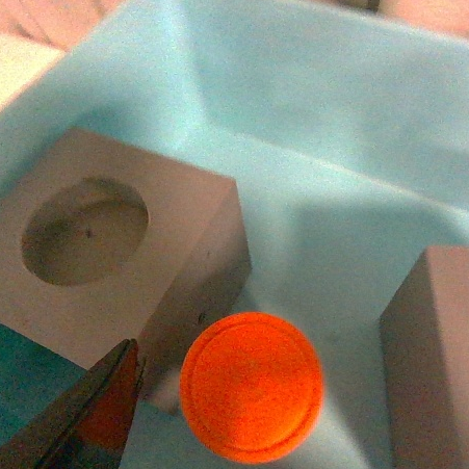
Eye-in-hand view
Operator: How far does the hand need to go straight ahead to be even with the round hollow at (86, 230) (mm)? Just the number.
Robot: 81
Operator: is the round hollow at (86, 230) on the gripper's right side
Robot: No.
